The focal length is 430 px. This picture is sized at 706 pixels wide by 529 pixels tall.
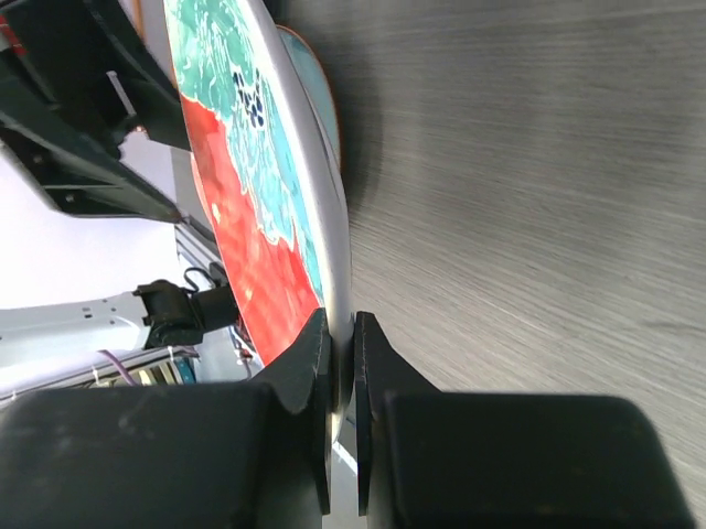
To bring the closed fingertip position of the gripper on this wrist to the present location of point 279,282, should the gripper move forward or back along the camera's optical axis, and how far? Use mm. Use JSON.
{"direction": "forward", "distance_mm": 65}

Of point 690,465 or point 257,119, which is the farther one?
point 257,119

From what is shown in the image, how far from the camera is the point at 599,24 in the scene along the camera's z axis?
20.3cm

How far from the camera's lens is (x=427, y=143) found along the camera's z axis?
304 mm

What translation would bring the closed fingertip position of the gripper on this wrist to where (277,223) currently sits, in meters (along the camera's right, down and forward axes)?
(-0.032, -0.037, 0.047)

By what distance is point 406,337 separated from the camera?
37.1 centimetres

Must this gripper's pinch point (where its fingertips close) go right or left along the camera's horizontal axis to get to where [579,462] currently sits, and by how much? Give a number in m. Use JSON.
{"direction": "right", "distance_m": 0.019}

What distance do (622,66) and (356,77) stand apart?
20.0cm

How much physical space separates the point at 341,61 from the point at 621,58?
22.0cm

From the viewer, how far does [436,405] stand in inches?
1.56

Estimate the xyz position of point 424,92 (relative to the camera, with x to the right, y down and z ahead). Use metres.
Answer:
(0.048, -0.118, 0.296)

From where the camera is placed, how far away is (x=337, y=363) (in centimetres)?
11.2

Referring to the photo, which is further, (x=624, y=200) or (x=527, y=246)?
(x=527, y=246)

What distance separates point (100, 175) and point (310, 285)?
0.15 meters

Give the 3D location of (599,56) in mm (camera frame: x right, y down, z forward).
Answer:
(118, -100, 206)

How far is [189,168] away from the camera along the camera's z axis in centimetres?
72.2

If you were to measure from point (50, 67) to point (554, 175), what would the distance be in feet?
0.94

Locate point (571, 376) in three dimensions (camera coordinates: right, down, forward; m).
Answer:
(0.129, 0.067, 0.255)

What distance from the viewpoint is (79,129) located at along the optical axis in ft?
0.85

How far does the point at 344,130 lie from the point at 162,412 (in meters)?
0.36

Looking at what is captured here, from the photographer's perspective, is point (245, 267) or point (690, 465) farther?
point (245, 267)

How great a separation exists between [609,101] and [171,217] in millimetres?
241

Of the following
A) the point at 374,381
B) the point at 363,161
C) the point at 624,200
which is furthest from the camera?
the point at 363,161

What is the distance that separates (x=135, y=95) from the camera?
0.27 metres

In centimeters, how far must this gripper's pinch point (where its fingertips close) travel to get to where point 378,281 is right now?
23.6

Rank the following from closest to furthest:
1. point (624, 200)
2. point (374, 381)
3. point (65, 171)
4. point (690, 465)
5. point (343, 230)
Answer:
point (690, 465) → point (374, 381) → point (343, 230) → point (624, 200) → point (65, 171)

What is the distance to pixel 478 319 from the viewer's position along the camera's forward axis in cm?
30.3
